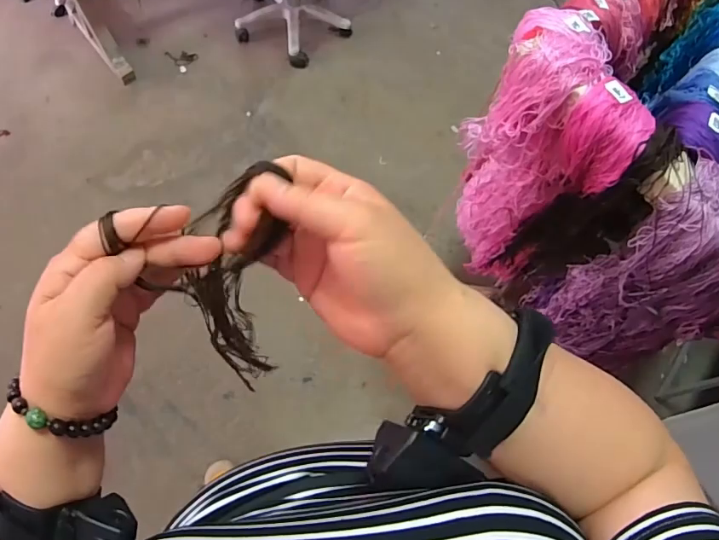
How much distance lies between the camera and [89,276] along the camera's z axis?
243mm

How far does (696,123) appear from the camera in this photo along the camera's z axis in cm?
49.6

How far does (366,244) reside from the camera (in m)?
0.25

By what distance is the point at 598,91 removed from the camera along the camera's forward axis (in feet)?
1.59

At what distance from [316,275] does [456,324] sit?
9.0 cm

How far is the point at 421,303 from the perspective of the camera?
0.26 m

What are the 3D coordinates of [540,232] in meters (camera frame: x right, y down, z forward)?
(0.278, -0.054, 0.770)

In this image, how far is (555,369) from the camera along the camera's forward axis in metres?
0.28

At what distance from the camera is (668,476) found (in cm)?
28.4

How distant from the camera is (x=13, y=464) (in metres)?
0.24

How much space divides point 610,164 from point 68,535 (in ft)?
1.90

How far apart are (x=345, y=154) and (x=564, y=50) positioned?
121.1 cm

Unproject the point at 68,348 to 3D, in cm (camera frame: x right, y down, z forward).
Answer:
(-14.6, 4.2, 23.4)

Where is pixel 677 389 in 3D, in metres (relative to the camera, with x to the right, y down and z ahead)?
(1.127, 0.428, 1.570)

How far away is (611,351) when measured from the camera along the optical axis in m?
0.73
